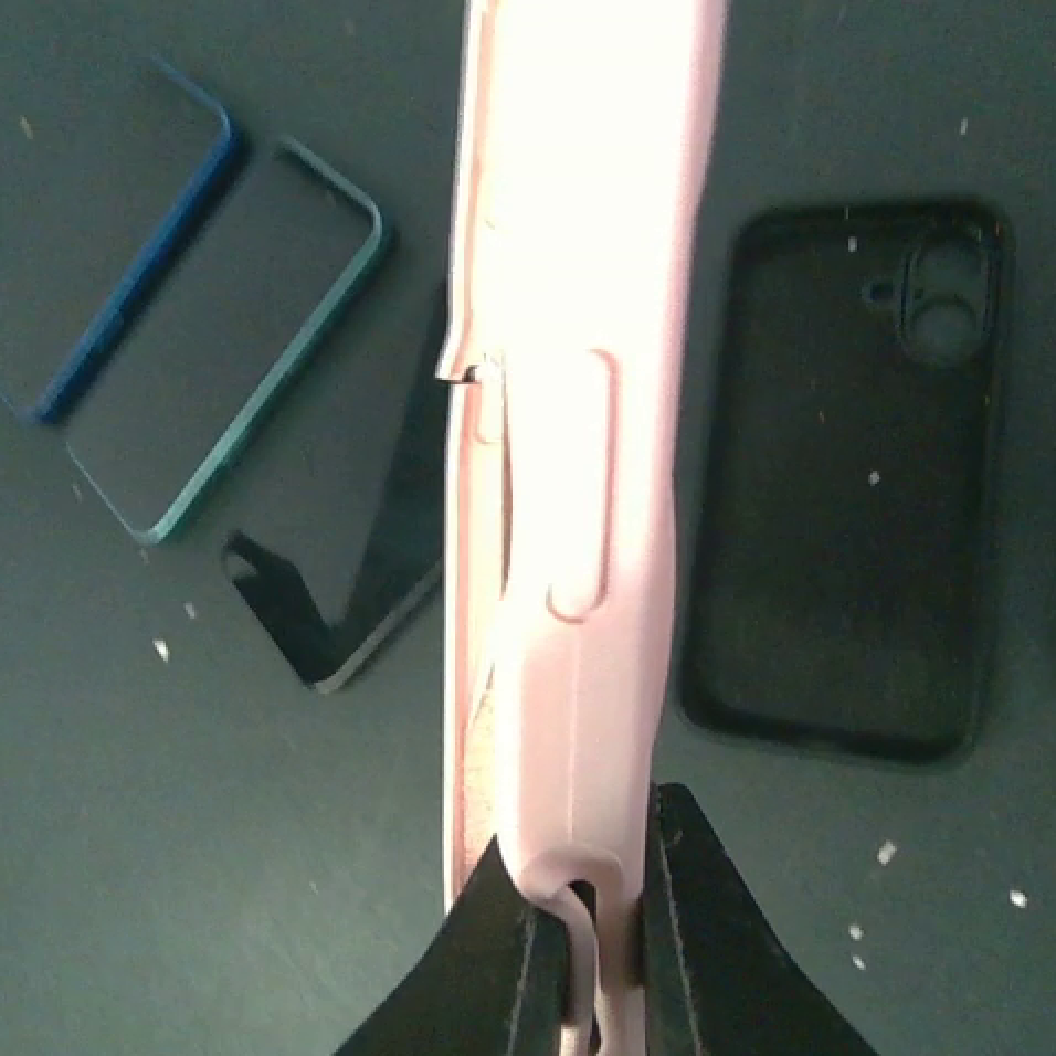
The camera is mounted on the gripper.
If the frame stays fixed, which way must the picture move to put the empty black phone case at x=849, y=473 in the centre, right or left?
left

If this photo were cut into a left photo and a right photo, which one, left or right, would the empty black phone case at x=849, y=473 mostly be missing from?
left

